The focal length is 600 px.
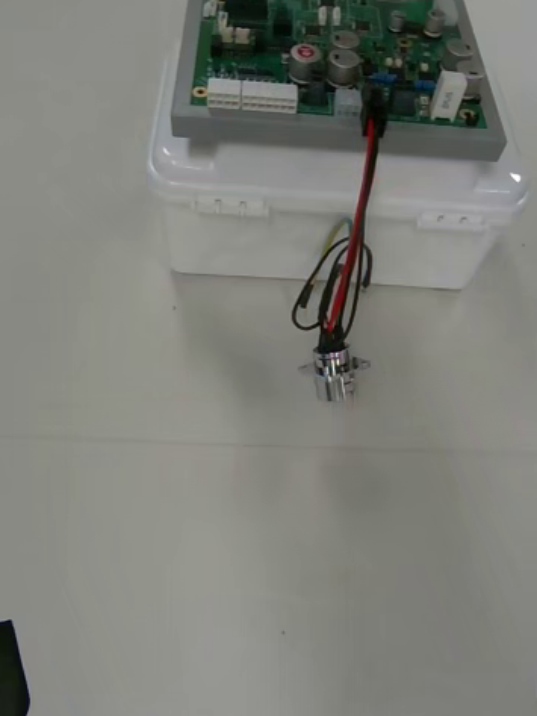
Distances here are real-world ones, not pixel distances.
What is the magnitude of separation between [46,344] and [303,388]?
0.18 meters

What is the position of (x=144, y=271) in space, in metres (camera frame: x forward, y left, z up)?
(0.458, 0.094, 0.066)

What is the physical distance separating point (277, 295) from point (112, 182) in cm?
17.6

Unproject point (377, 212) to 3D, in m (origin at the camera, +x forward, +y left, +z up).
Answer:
(0.380, -0.070, 0.093)

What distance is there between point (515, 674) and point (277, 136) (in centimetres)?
33.6

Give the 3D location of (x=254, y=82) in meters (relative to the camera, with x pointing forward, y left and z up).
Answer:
(0.333, 0.007, 0.154)

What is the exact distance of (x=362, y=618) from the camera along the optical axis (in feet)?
1.11

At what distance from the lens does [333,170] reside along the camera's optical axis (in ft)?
1.19

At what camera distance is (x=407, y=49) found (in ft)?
1.24

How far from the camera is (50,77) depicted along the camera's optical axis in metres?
0.57

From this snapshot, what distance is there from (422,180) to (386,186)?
0.02 m

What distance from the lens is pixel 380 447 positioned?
39.7 centimetres

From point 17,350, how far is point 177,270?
0.13m

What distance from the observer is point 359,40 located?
1.168 ft

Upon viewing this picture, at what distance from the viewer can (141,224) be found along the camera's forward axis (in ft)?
1.58

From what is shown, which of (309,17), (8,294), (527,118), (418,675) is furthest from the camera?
(527,118)

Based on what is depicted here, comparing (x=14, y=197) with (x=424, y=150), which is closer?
(x=424, y=150)

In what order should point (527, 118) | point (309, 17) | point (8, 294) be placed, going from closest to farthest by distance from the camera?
point (309, 17) < point (8, 294) < point (527, 118)

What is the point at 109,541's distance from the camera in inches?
13.94

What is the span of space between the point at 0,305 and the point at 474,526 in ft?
1.18

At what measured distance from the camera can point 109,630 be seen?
32.9 centimetres

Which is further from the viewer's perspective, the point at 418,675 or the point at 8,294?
the point at 8,294
